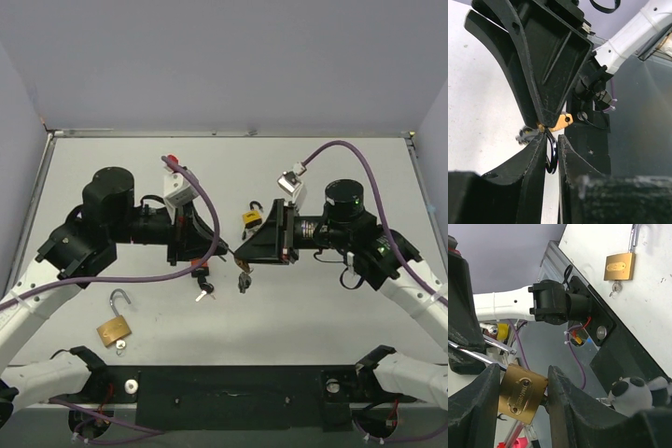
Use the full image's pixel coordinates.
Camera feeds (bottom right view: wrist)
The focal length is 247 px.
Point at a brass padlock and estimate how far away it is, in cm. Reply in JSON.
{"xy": [519, 397], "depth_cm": 14.6}
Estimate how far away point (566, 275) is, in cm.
65.4
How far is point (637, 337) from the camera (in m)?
0.454
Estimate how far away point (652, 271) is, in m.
0.429
